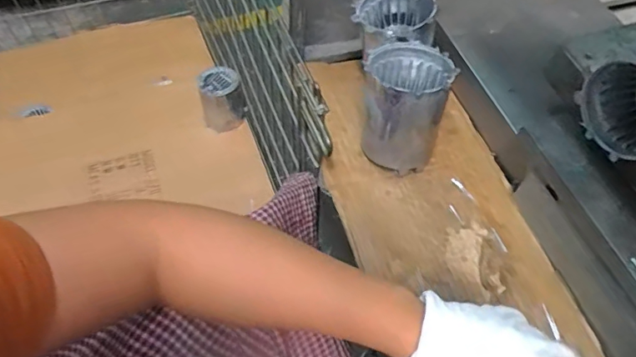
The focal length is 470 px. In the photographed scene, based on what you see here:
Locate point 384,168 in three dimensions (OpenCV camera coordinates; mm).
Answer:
(78, -11, 559)

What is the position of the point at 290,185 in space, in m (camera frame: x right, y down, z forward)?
(-0.031, 0.008, 0.533)

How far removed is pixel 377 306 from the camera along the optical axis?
1.234 feet

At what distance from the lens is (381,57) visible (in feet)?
1.752

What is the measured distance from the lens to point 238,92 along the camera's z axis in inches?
40.12

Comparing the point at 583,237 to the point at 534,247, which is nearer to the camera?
the point at 583,237

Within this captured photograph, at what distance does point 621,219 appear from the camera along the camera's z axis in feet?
1.434

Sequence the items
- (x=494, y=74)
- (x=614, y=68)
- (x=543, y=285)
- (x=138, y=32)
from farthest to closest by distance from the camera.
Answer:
(x=138, y=32) → (x=494, y=74) → (x=543, y=285) → (x=614, y=68)

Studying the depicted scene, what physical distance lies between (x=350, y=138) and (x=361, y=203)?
0.091 m

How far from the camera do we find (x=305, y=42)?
0.683m

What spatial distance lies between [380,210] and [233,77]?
0.610 meters

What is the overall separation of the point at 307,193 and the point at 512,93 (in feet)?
0.901

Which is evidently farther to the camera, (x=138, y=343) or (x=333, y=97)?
(x=333, y=97)

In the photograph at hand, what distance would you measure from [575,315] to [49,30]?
6.331ft

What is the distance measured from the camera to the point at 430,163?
57.4 cm

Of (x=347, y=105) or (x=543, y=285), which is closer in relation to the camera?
(x=543, y=285)

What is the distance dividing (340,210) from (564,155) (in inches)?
9.27

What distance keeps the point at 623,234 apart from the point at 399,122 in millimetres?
233

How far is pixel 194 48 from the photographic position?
1.317m

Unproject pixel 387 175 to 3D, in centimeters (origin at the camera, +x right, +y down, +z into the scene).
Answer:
(8.2, -0.4, 56.0)

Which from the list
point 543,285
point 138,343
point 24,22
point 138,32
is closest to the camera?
point 138,343

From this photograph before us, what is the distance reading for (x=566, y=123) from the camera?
0.481m

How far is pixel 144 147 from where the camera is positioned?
1031 millimetres
